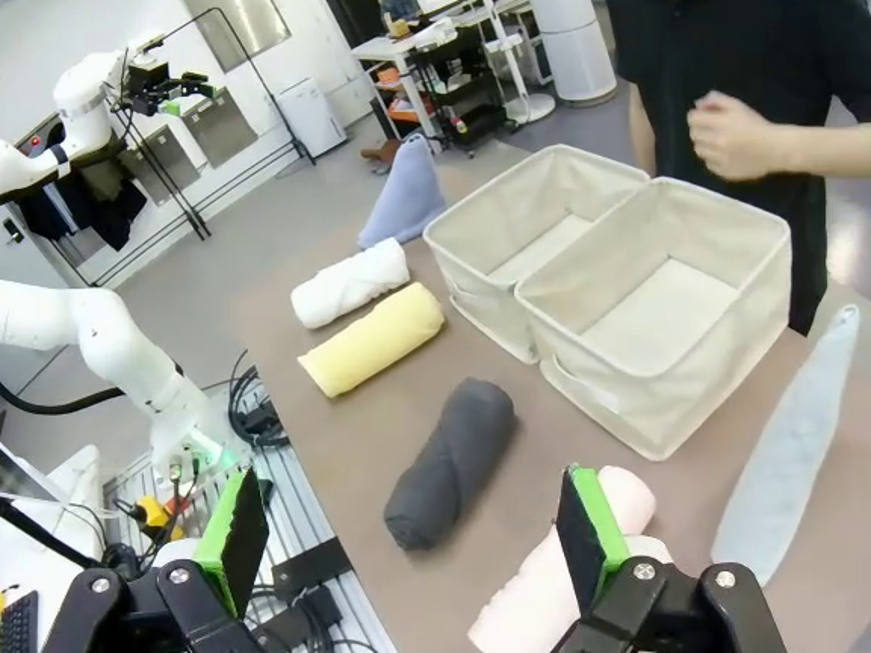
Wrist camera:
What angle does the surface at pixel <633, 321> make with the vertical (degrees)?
89
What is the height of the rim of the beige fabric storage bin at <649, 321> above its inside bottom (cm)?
13.8
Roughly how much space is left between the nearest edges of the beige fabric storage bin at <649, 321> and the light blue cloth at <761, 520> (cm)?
9.2
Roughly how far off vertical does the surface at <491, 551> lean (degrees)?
90
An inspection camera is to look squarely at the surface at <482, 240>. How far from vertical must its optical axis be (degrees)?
85
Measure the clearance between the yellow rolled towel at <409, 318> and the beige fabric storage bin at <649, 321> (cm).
17.6
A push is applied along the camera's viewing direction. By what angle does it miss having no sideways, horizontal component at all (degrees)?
51
